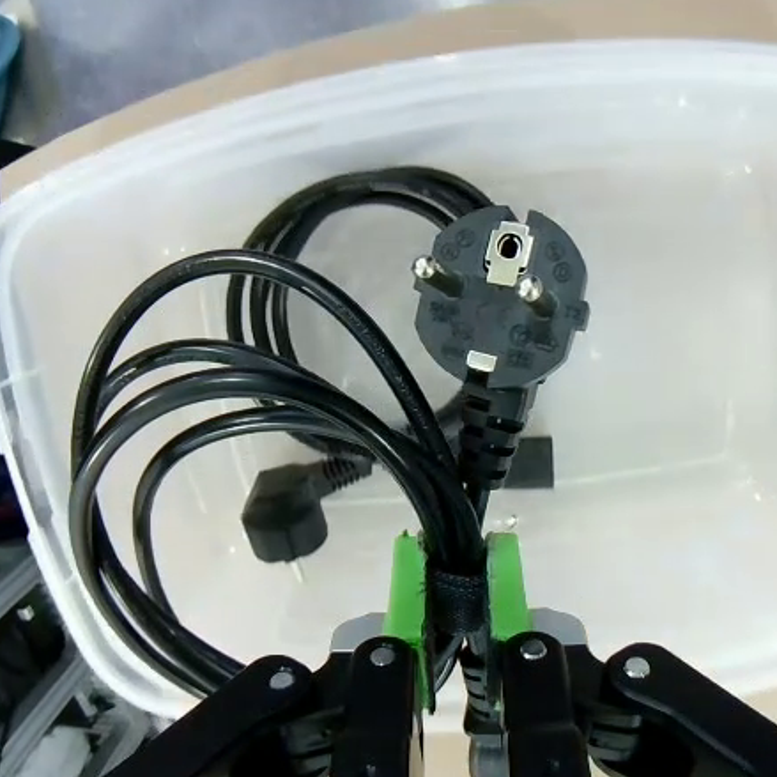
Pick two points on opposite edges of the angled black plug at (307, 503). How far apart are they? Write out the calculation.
Actual span: about 4.0 cm
Edges: (301, 463), (315, 549)
Span in pixels = sqrt((315 - 301)^2 + (549 - 463)^2) = 87 px
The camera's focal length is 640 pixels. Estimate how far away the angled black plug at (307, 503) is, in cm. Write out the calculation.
Depth = focal length * actual span / span in pixels = 640 * 4.0 / 87 = 29.4 cm
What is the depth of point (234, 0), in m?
1.009
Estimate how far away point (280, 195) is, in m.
0.246
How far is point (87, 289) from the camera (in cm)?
23.5
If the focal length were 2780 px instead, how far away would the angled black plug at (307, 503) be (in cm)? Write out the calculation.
Depth = focal length * actual span / span in pixels = 2780 * 4.0 / 87 = 127.8 cm
